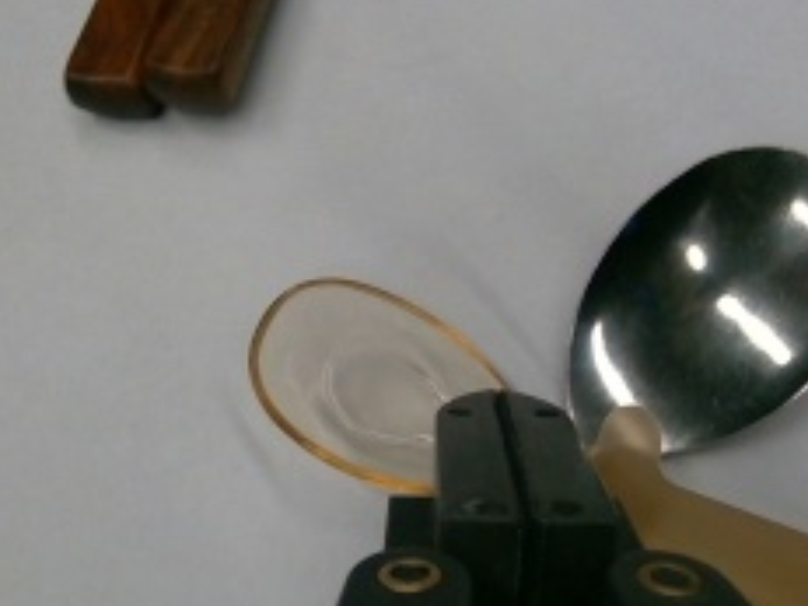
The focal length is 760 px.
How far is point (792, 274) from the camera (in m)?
0.109
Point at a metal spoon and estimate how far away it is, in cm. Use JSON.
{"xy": [732, 292], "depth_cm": 11.2}
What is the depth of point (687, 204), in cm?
11.5
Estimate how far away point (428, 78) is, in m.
0.144
